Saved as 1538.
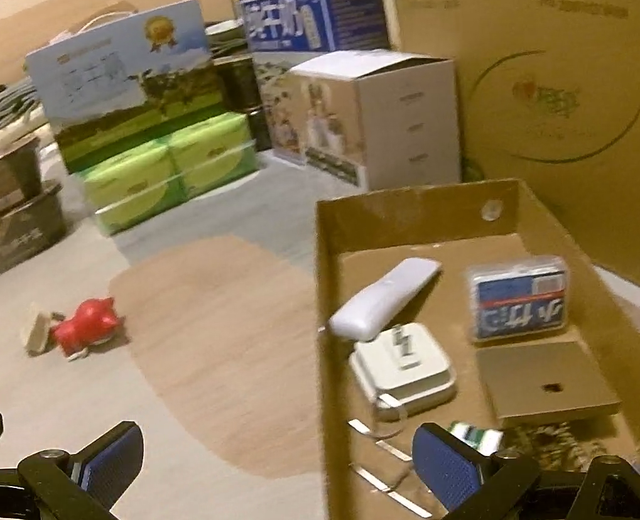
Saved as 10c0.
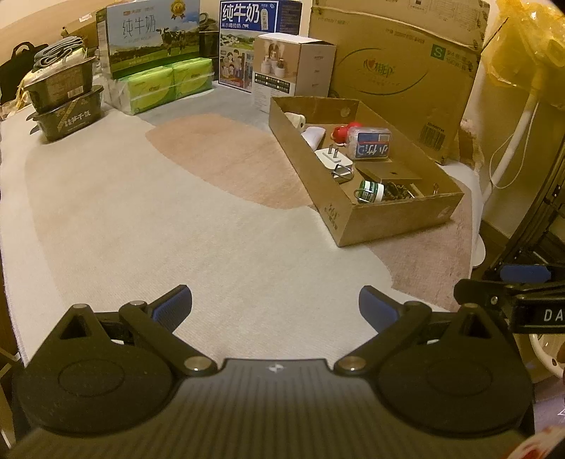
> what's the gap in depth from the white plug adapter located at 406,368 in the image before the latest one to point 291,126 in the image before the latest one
385 millimetres
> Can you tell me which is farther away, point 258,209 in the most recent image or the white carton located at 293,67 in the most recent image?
the white carton located at 293,67 in the most recent image
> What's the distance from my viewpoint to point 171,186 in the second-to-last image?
652 millimetres
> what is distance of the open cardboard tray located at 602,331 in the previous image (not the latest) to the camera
300 millimetres
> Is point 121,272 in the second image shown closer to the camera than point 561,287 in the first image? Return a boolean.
true
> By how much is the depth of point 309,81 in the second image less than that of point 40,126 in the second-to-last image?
603 millimetres
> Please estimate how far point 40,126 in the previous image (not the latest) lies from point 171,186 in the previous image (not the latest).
762 millimetres
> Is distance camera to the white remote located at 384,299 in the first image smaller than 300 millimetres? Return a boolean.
false
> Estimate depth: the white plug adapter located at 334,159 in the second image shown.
384 millimetres
